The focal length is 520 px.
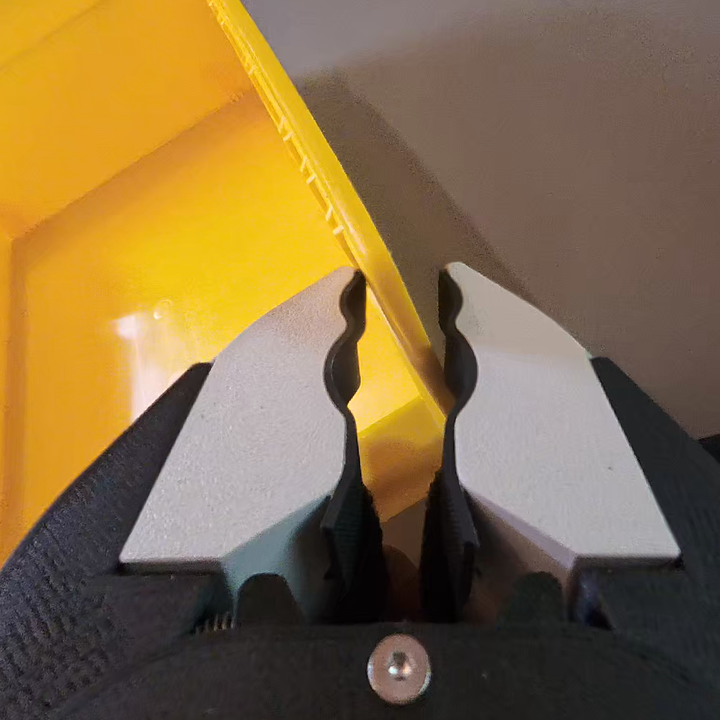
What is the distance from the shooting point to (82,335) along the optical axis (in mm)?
277

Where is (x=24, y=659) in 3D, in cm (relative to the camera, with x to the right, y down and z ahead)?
(-3.4, 3.0, 6.0)

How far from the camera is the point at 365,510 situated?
0.504 feet

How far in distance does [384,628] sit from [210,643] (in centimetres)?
1.7

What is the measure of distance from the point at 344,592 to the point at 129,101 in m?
0.30

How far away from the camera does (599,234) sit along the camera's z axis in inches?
7.30

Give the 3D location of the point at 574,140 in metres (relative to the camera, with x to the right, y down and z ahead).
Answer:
(0.092, -0.095, 0.207)

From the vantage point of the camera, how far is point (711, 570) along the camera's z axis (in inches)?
2.38

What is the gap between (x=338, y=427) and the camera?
0.271 feet

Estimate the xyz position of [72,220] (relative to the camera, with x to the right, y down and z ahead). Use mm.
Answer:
(-176, -89, 333)

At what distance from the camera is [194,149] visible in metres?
0.32

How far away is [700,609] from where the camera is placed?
0.189 feet

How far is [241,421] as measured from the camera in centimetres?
8.5

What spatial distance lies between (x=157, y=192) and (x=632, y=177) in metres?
0.26

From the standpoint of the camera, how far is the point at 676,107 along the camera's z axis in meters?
0.19
